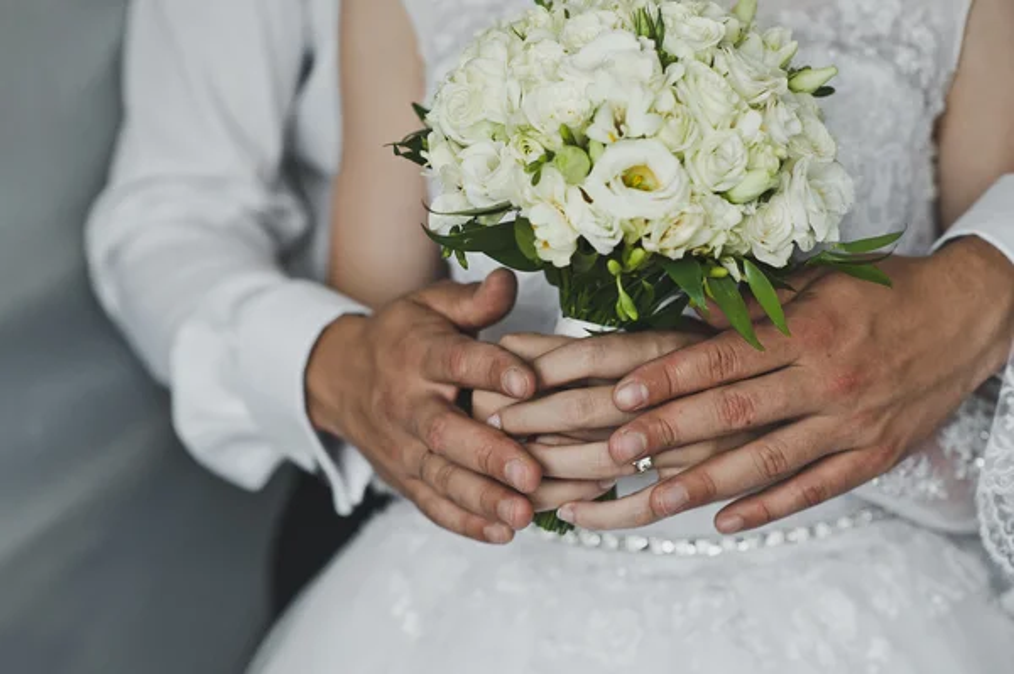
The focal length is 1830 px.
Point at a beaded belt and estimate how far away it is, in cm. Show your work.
Pixel: (712, 543)
Edge pixels: (536, 536), (888, 516)
Size in pixels = √((888 − 536)² + (536 − 516)²) = 353 px
Real size ≈ 16.7 cm
Distance = focal length × real size / size in pixels = 1830 × 16.7 / 353 = 86.6 cm
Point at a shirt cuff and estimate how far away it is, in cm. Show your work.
Pixel: (284, 382)
Edge pixels: (272, 293), (340, 514)
Size in pixels = √((340 − 272)² + (514 − 293)²) = 231 px
Real size ≈ 11.9 cm
Distance = focal length × real size / size in pixels = 1830 × 11.9 / 231 = 94.3 cm
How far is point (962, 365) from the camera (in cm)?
84.5
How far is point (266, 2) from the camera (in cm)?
105.3
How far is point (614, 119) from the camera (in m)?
0.718
